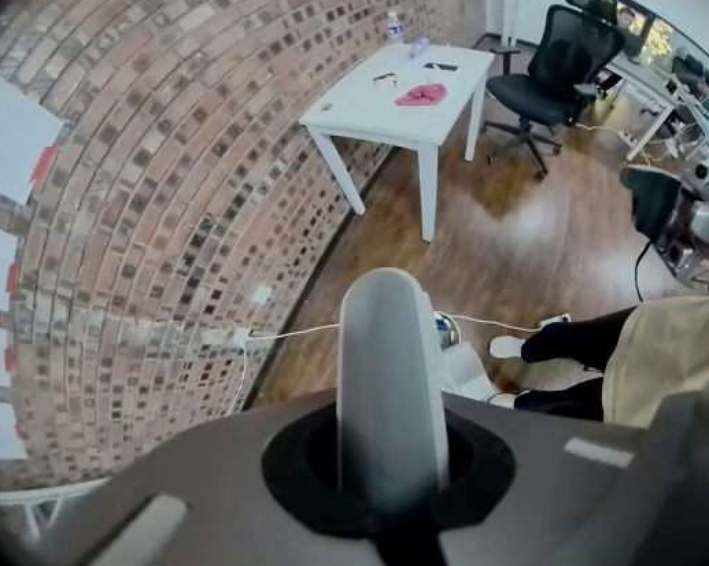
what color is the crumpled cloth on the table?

The cloth is pink.

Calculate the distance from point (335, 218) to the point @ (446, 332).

928 mm

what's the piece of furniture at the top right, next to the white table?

It's a black office chair on a wheeled base.

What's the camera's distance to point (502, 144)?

1188 mm

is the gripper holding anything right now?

nothing that I can see

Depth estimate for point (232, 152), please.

602 mm

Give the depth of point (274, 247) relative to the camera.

978 mm

